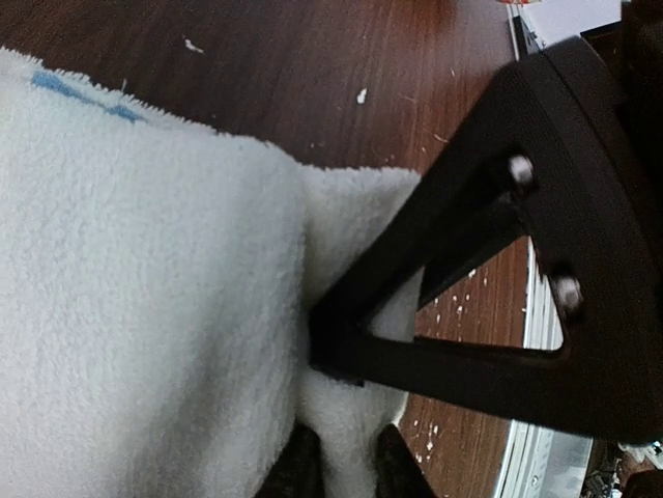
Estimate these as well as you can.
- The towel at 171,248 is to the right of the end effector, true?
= no
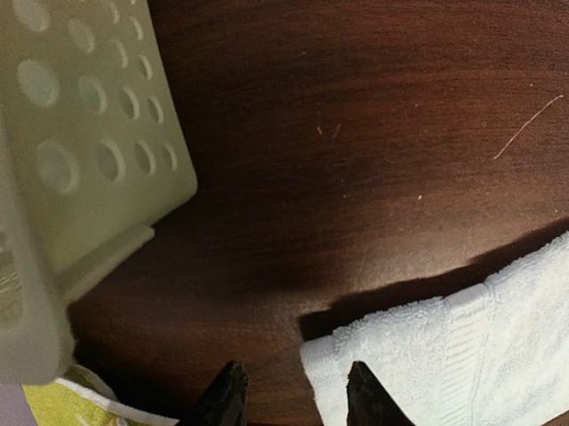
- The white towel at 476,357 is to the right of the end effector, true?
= yes
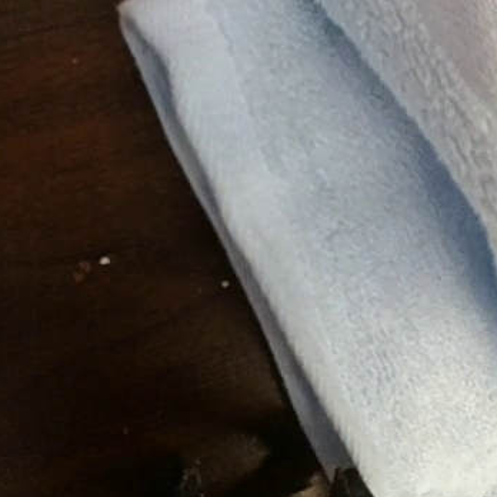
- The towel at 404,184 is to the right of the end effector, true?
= yes
